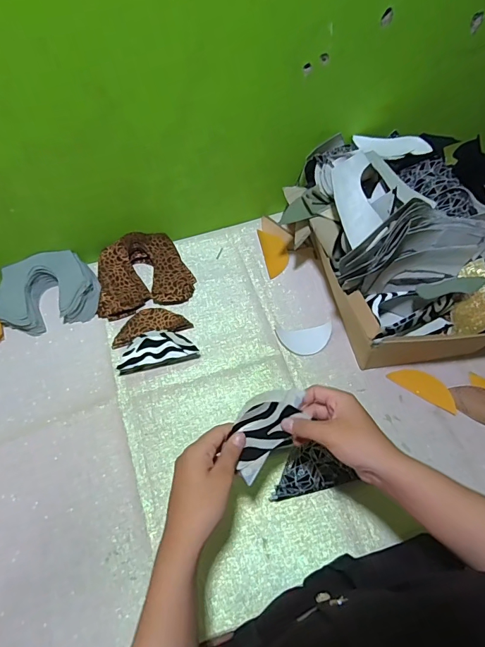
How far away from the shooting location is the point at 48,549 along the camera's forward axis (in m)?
0.521

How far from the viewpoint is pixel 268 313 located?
67.9 cm

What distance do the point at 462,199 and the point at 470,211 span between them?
21 mm

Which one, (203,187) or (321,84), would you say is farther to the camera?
(203,187)

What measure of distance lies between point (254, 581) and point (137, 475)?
0.672ft

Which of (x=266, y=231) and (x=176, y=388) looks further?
(x=266, y=231)

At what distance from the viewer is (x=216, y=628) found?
472mm

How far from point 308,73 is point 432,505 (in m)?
0.544

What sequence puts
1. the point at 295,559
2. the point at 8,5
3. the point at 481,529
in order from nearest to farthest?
the point at 481,529 → the point at 8,5 → the point at 295,559

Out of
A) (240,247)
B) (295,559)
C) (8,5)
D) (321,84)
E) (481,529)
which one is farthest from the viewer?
(240,247)

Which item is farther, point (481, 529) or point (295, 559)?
point (295, 559)

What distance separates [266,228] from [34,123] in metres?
0.398

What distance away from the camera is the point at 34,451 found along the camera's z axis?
1.904 feet

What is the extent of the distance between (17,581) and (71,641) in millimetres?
102

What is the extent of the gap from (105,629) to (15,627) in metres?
0.110

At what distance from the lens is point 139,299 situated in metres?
0.679

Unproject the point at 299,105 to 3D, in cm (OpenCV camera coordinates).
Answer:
(8.2, -31.6, 58.1)

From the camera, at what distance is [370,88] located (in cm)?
60.2

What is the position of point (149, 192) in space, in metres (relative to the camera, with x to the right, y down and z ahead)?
(-0.150, -0.210, 0.645)

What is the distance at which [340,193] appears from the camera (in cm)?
54.0

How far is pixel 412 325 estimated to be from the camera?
0.575 meters

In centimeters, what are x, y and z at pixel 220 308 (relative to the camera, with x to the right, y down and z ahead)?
(-3.8, -2.6, 68.4)

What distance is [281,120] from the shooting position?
0.595 m
